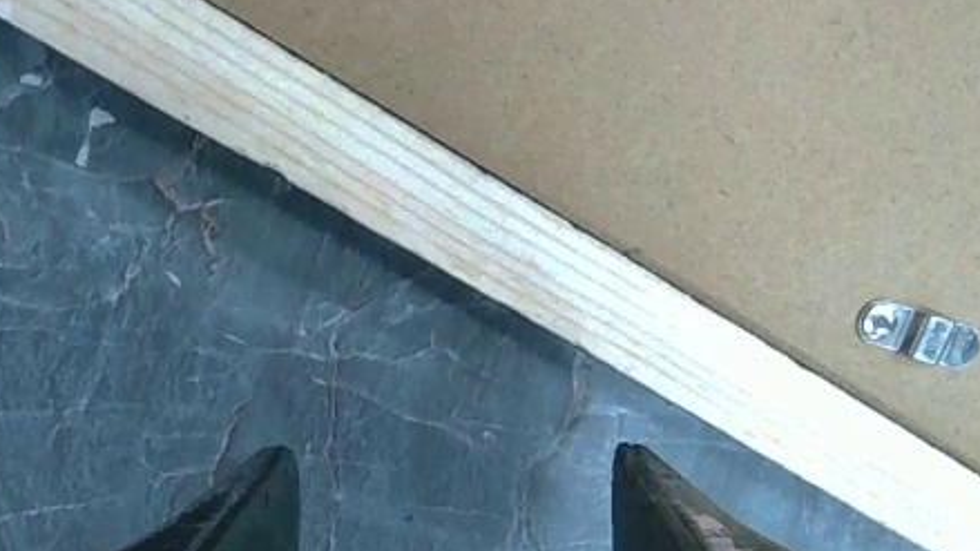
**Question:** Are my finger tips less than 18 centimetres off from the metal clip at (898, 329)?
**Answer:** yes

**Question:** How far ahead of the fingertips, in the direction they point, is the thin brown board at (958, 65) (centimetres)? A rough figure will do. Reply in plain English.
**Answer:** The fingertips would come level with the thin brown board at (958, 65) after a forward move of 5 centimetres.

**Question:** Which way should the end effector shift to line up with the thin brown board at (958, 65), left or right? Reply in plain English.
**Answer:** Horizontally, the thin brown board at (958, 65) is offset from the gripper to the right.

